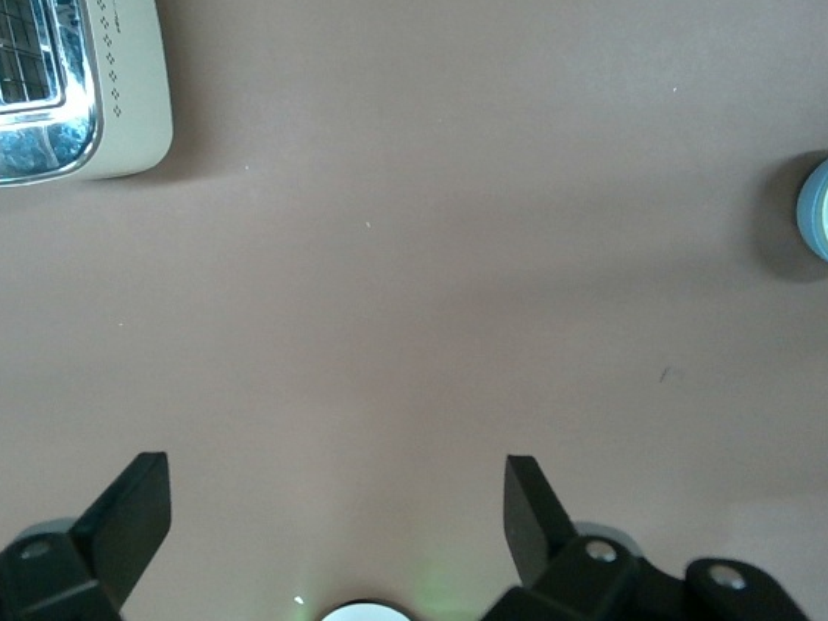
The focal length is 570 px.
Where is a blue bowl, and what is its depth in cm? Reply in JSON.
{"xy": [816, 212], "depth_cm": 53.6}
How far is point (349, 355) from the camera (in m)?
0.632
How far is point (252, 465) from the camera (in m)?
0.660
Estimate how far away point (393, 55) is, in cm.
57.0
